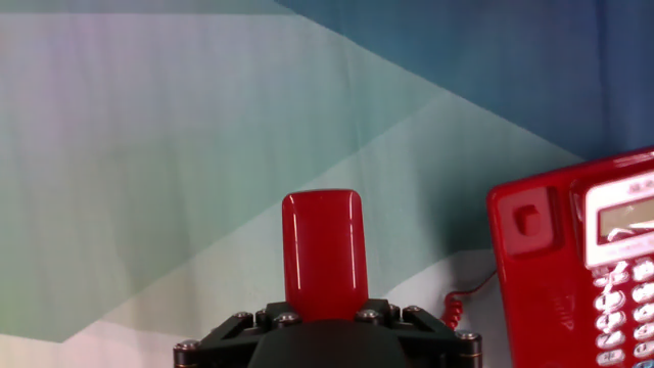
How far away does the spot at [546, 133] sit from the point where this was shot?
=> 39.7 cm.
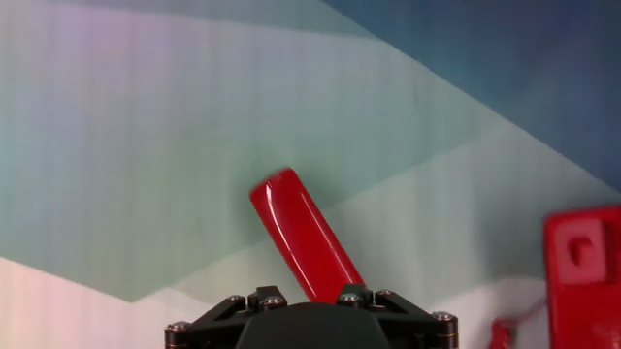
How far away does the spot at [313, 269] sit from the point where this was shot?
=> 37.9 cm.
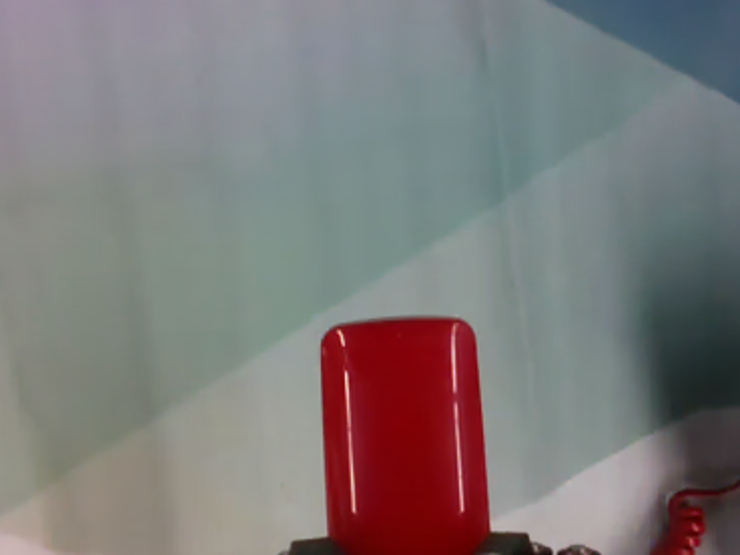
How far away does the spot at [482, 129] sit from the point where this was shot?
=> 37.4 cm.
